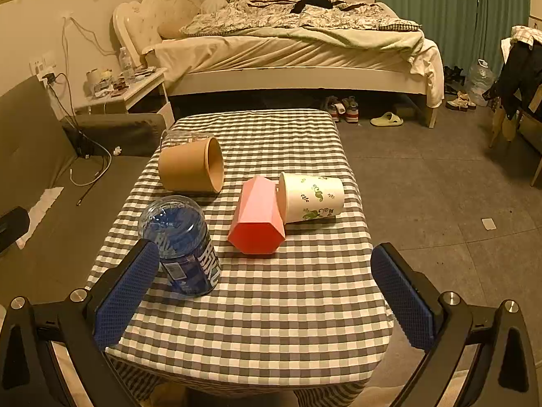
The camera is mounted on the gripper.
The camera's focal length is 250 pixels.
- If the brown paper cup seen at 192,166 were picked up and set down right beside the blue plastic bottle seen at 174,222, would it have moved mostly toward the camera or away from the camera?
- Toward the camera.
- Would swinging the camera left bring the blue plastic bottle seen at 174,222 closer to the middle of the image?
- Yes.
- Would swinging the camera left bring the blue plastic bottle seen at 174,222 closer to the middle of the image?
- Yes.
